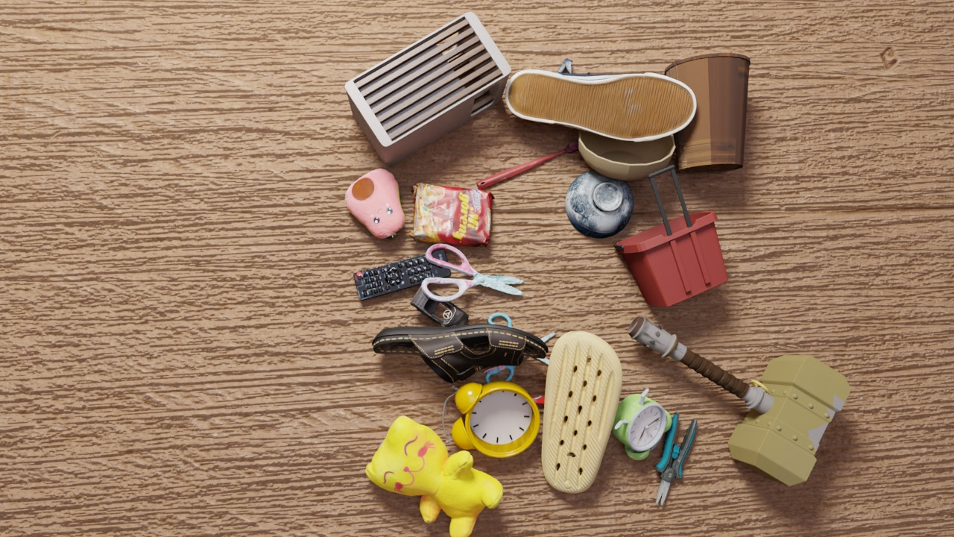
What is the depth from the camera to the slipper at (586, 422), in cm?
105.5
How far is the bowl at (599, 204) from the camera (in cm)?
110.8
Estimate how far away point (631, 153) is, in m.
1.073
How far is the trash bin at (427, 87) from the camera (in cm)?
107.6
